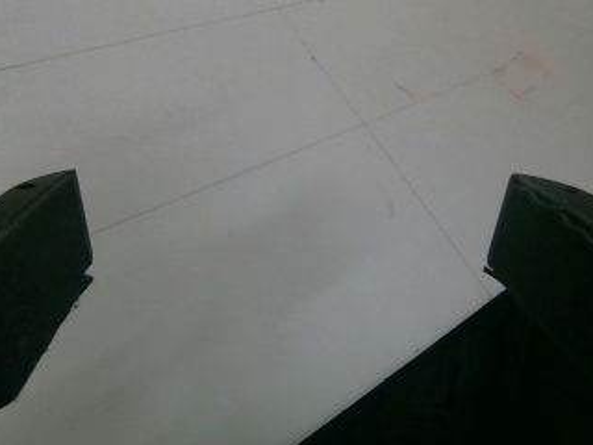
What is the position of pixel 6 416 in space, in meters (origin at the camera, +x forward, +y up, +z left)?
(0.123, -0.063, 0.094)

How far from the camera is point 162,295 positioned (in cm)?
15.3

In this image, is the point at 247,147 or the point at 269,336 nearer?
the point at 269,336

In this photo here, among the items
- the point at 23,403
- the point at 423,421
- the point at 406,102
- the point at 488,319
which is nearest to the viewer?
the point at 23,403

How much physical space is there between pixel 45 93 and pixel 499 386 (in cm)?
23.9

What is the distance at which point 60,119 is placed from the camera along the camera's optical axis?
0.170 m

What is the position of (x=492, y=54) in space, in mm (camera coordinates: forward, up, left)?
(281, 113, -131)

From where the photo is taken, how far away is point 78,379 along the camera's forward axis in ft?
0.436

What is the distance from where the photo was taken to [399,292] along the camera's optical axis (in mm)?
185

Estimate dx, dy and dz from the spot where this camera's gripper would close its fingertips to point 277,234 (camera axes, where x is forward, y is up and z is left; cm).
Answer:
(7.1, -1.0, 0.5)

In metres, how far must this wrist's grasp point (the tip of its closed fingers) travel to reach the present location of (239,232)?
0.070

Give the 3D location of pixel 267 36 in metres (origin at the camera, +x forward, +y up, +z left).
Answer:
(0.228, 0.106, 0.017)

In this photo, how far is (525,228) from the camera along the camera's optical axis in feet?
0.274

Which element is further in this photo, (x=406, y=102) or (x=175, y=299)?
(x=406, y=102)

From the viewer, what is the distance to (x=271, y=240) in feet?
0.579

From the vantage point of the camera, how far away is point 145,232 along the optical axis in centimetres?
16.1

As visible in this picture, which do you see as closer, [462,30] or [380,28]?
[380,28]

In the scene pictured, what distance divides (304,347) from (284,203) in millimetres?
65

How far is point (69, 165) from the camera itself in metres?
0.163

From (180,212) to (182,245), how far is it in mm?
15

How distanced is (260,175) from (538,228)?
0.128 m

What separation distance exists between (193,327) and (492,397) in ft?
0.426

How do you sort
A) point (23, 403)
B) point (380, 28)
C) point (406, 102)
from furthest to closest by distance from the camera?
1. point (380, 28)
2. point (406, 102)
3. point (23, 403)

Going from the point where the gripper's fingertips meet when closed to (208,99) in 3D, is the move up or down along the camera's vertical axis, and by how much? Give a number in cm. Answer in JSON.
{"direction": "up", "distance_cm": 5.7}

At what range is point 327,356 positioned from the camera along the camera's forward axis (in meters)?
0.162

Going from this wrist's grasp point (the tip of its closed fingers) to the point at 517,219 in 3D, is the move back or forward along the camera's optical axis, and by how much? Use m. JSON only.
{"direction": "back", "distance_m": 0.023}

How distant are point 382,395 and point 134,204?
0.419ft
